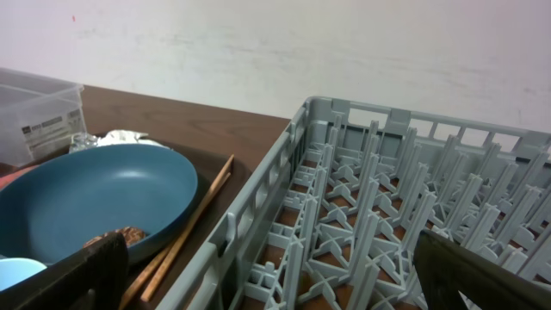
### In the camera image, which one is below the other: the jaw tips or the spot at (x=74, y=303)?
the spot at (x=74, y=303)

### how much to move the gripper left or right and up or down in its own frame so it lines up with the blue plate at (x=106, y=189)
0.222 m to the left / 0.124 m down

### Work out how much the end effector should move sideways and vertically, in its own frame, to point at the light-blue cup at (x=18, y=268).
0.165 m to the left / 0.071 m down

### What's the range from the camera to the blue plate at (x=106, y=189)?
0.367 m

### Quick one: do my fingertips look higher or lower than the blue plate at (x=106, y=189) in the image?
lower

